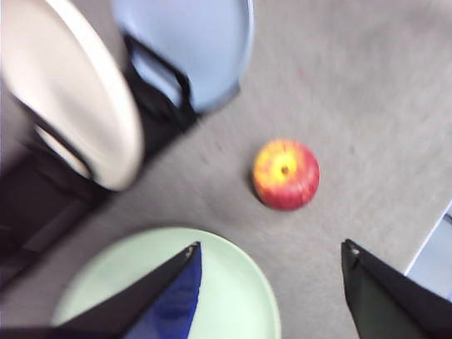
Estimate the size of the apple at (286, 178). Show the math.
Actual span: about 7.2 cm
Opposite edges: (286, 140), (286, 209)
Span in pixels = 209 - 140 = 69 px
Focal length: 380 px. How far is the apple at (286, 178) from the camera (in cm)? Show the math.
Depth = focal length * actual span / span in pixels = 380 * 7.2 / 69 = 39.7 cm
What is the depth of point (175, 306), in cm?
10.2
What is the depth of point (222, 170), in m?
0.446
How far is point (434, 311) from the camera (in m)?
0.084
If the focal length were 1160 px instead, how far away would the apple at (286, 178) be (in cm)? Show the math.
Depth = focal length * actual span / span in pixels = 1160 * 7.2 / 69 = 121.0 cm
